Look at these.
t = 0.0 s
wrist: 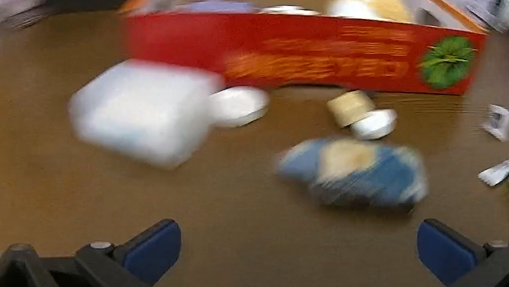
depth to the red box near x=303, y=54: 30.7 centimetres
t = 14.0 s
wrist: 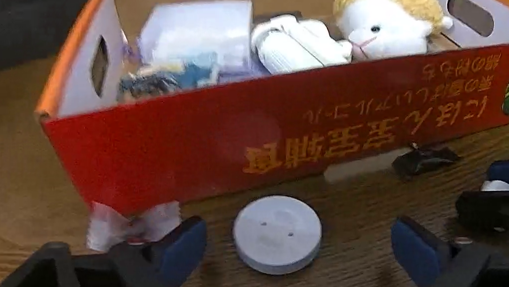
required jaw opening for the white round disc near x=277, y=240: 4.1 centimetres
